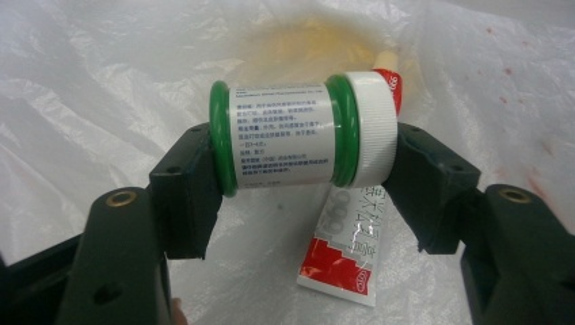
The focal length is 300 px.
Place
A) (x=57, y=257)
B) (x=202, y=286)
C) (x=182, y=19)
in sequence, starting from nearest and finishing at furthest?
(x=57, y=257)
(x=202, y=286)
(x=182, y=19)

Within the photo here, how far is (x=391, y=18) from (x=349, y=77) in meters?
0.144

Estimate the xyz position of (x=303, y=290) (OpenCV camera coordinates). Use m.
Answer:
(0.006, 0.054, 0.124)

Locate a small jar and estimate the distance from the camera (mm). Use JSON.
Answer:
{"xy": [285, 136], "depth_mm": 88}

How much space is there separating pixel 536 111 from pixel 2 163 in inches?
11.52

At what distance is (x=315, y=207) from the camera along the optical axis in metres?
0.140

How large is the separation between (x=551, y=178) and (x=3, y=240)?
26.7 cm

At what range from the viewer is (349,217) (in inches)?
5.45

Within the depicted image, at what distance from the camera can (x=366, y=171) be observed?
0.095 m

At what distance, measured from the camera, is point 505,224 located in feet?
0.198

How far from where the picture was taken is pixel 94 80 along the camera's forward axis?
15.8 centimetres

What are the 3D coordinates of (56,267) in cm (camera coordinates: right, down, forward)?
(-5.2, 2.3, 6.5)

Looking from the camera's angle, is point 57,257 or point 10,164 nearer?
point 57,257

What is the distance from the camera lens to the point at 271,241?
131 mm

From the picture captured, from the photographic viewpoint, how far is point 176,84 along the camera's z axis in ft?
0.531

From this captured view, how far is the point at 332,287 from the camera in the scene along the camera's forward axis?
0.124m

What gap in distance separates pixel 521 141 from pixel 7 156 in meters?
0.270

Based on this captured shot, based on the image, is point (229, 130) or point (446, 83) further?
point (446, 83)
